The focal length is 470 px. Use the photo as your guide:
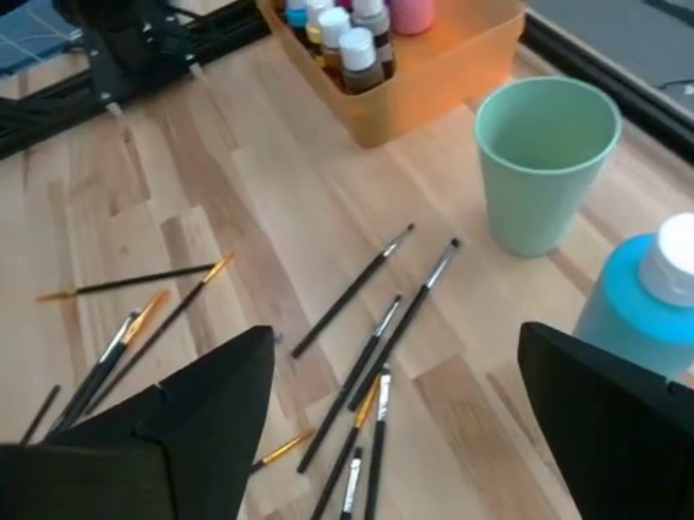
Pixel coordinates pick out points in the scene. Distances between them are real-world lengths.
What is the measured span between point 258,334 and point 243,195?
1.188 feet

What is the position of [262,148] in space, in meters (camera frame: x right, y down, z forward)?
(-0.085, -0.113, 0.475)

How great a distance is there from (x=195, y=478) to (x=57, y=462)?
0.098 ft

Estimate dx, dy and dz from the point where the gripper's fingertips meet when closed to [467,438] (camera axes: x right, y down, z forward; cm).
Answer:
(6.2, 9.3, 18.0)

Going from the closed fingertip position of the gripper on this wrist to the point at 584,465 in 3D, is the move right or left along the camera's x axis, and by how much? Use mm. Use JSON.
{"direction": "right", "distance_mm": 28}

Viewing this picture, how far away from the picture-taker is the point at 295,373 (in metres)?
0.336

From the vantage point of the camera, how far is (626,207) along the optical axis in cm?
35.1

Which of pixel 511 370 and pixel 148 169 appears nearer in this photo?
pixel 511 370

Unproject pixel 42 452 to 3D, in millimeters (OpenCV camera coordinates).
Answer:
(-25, 16, 39)

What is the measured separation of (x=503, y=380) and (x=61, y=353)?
1.147ft

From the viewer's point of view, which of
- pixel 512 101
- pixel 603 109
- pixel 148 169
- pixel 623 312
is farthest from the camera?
pixel 148 169

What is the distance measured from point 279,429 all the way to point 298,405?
0.066ft

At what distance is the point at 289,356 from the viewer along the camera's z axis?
34.5 cm

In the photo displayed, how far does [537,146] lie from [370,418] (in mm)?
220

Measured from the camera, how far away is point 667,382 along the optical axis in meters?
0.073

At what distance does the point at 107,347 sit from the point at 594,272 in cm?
38.0

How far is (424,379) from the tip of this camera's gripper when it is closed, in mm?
219

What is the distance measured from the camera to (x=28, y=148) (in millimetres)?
563

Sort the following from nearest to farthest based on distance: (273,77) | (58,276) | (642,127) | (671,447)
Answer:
1. (671,447)
2. (642,127)
3. (58,276)
4. (273,77)

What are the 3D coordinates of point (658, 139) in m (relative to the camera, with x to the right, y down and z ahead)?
(0.257, -0.099, 0.375)

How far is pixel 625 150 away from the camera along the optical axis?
14.95 inches

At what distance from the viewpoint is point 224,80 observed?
55.3cm

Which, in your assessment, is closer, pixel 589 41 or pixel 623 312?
pixel 623 312

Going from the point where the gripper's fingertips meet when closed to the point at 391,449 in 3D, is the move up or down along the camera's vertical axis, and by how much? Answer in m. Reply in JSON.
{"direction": "down", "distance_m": 0.102}

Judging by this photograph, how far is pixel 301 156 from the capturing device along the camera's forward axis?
1.499ft

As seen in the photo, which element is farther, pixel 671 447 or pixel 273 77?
pixel 273 77

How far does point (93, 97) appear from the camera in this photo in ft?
1.831
